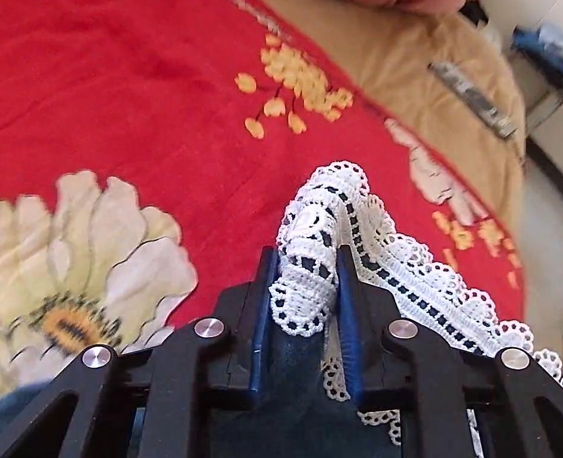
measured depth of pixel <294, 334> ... 9 cm
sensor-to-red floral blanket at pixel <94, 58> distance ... 21 cm
